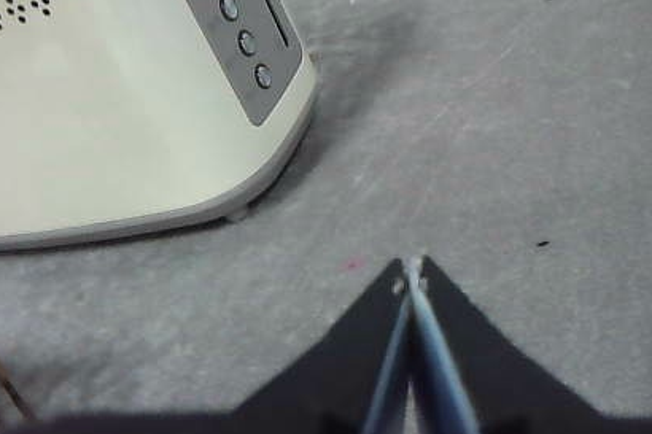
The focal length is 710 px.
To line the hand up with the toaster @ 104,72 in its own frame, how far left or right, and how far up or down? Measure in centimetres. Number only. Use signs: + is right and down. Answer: [-14.3, 2.0]
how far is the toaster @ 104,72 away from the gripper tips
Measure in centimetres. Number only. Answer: 26.1
